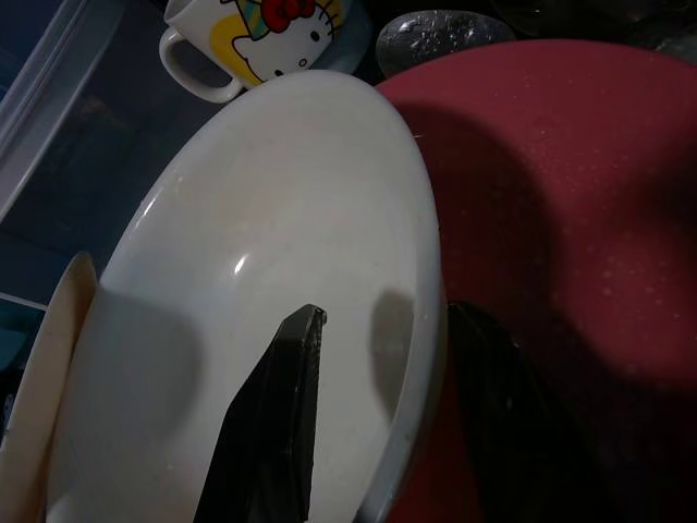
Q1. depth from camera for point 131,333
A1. About 0.184m from the camera.

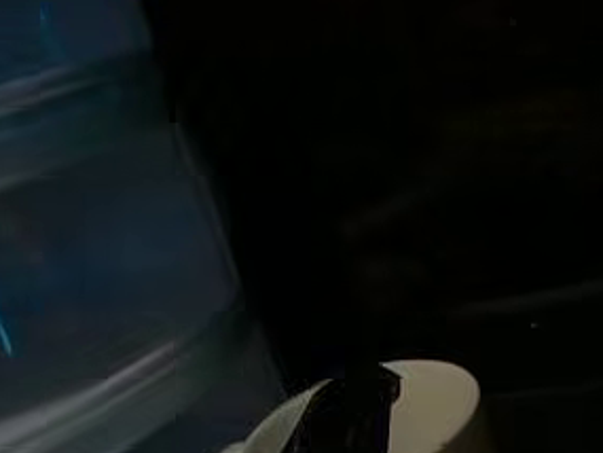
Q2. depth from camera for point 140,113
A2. About 0.420m from the camera.

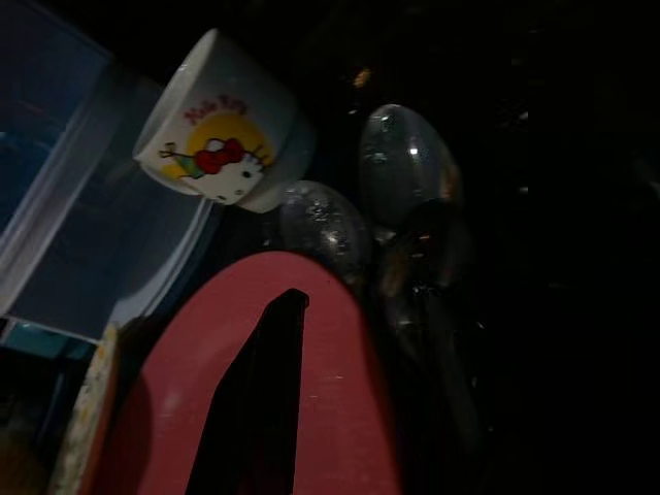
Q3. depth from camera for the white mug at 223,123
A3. About 0.209m from the camera.

